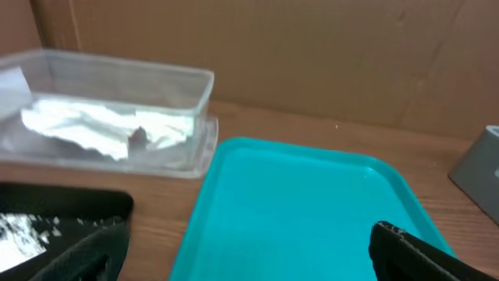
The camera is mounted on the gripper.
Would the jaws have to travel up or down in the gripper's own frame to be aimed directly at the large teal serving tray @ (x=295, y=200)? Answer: down
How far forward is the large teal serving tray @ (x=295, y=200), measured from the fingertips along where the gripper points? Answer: 20.8cm
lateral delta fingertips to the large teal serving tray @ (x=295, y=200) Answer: right 6.2cm
